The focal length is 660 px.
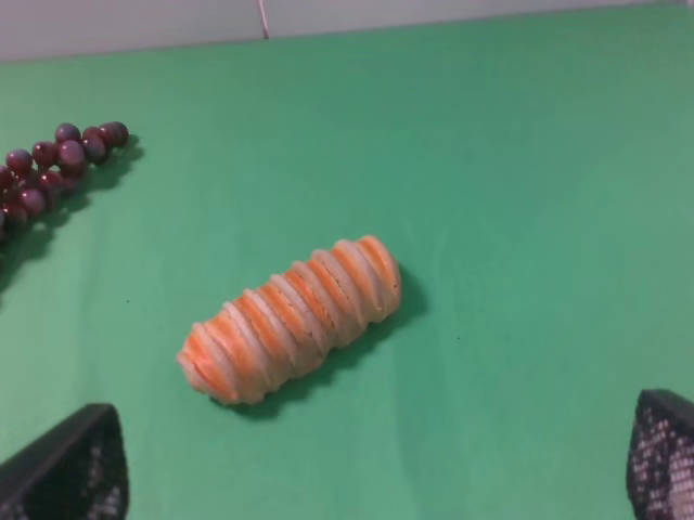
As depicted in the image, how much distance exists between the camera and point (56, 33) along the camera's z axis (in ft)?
2.13

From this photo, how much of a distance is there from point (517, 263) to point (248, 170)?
227 millimetres

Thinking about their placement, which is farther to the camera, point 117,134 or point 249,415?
point 117,134

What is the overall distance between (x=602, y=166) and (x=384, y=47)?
0.25 metres

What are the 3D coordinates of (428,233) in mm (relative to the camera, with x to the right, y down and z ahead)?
(58, -20, 479)

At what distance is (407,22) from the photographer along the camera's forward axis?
66.6 cm

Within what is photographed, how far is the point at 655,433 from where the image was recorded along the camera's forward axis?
103 millimetres

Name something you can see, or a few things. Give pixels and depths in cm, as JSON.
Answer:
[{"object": "elongated orange-and-cream striped ridged roll", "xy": [291, 321], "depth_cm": 37.6}]

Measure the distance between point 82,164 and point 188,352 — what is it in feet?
0.75

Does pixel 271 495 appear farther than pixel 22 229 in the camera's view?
No

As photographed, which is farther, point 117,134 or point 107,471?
point 117,134

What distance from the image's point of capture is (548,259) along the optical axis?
456mm

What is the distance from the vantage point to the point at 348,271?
0.40m

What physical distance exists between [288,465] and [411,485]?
0.07 metres

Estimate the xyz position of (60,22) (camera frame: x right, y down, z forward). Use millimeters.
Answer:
(-277, -230, 640)

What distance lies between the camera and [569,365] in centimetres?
40.1

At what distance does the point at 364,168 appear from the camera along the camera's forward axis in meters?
0.53

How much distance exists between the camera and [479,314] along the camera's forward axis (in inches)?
16.89
